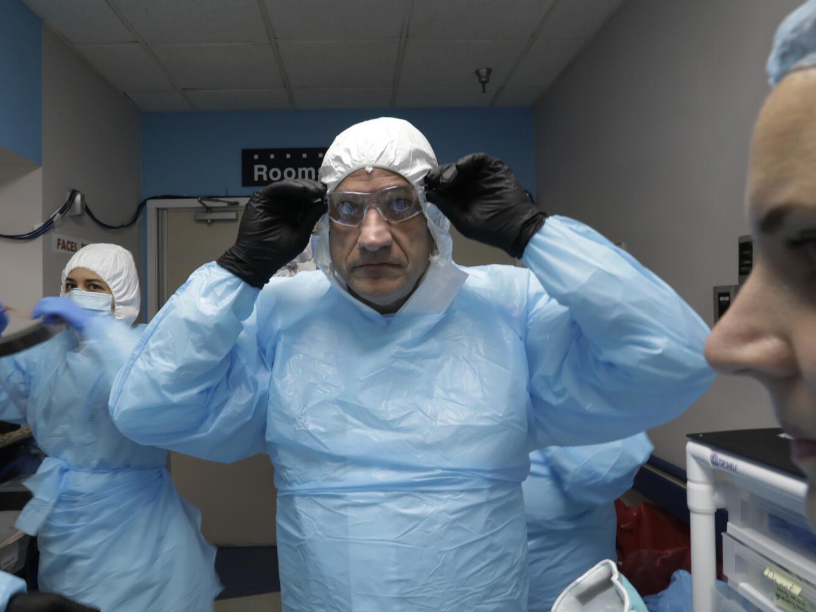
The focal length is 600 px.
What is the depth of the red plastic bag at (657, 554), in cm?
207.0
